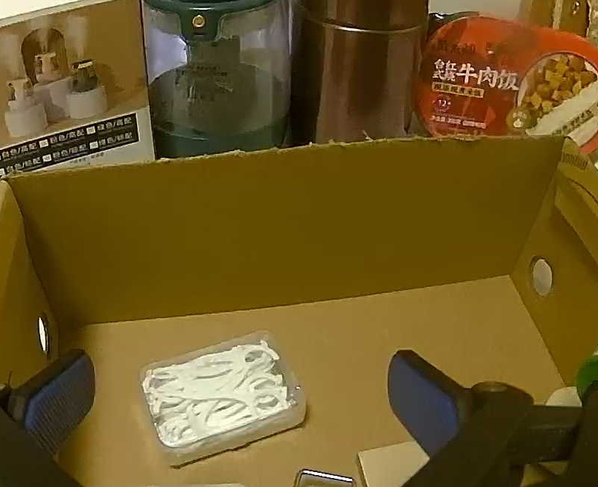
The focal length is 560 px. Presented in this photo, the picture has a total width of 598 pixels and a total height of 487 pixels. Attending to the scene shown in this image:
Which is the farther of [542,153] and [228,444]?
[542,153]

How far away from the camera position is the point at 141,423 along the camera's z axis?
0.30m

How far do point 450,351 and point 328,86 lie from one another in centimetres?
22.1

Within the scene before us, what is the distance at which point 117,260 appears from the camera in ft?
1.00

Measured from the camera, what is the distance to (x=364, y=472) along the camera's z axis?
0.916 feet

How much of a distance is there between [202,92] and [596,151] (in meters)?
0.40

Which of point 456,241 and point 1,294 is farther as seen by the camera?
point 456,241

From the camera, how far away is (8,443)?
7.3 centimetres

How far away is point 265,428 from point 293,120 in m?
0.27

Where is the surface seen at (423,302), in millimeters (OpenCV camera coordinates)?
(86, 41, 378)

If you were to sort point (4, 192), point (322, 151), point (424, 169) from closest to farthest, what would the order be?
1. point (4, 192)
2. point (322, 151)
3. point (424, 169)

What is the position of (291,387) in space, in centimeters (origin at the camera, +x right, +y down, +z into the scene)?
(-0.3, 8.0, 30.1)

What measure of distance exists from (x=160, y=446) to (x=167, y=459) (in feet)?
0.05

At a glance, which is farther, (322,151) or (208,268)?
(208,268)

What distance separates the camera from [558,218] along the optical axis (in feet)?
1.08

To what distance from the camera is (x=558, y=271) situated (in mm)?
335

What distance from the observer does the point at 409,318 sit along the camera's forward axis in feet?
1.21

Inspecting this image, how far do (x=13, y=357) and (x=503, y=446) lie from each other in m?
0.22

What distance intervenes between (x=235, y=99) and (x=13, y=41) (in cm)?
16.8

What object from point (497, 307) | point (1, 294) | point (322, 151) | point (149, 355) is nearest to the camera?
point (1, 294)

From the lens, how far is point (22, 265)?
25.8 cm

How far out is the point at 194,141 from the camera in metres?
0.41

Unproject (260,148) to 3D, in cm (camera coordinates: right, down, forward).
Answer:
(-3.0, -7.5, 43.4)
